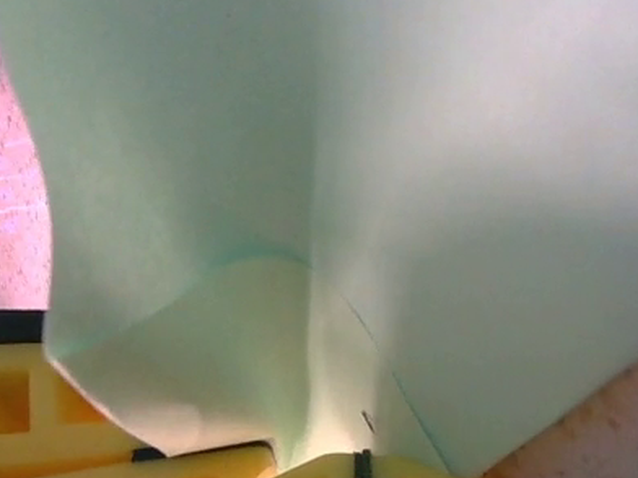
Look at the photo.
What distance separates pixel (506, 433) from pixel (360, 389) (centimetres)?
Somewhere around 3cm.
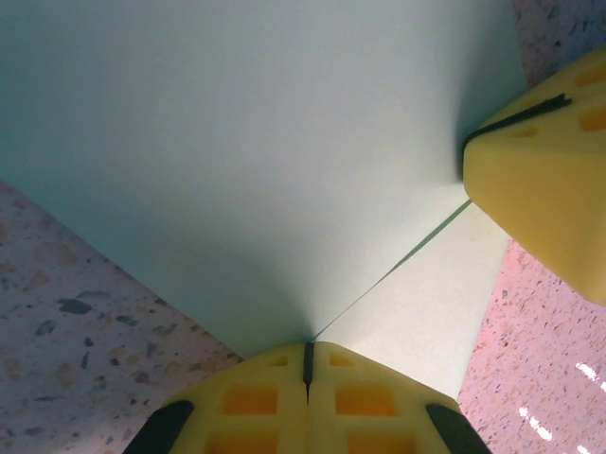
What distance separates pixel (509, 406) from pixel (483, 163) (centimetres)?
Somewhere around 13cm.
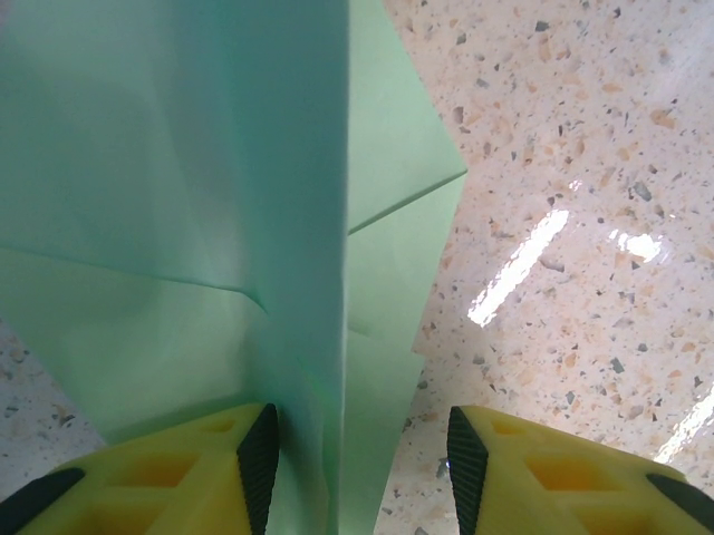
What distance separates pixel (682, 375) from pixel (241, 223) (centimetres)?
Somewhere around 11cm.
